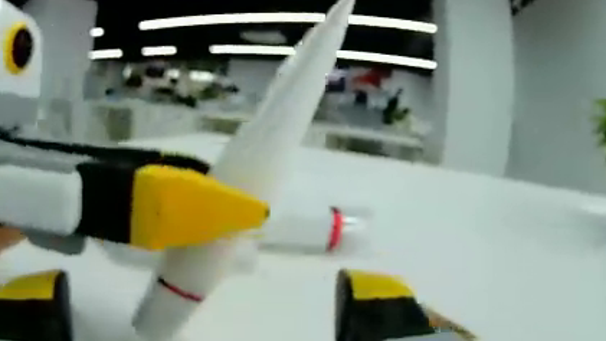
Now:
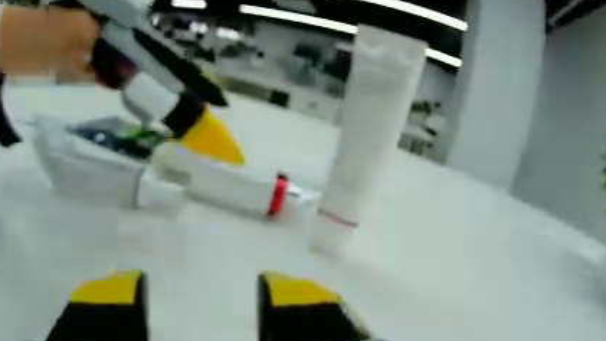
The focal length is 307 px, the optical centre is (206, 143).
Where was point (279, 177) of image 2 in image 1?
[334, 211]
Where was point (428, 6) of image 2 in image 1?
[394, 16]
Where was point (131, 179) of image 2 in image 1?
hidden
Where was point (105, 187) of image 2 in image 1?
hidden
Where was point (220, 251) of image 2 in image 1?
[306, 291]
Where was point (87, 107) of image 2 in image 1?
hidden
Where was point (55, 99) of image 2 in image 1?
hidden
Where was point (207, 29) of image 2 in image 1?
[181, 74]
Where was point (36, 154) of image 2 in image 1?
hidden
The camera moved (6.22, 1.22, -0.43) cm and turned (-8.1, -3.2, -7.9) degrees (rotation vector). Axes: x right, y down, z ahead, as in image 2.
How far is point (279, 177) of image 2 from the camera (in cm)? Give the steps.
Match in image 1: (334, 211)
Lens distortion: too large to triangulate
Depth by eye: about 27.9 cm
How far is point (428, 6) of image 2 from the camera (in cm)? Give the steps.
Match in image 1: (394, 16)
Lens distortion: too large to triangulate
Depth by eye: about 317.6 cm
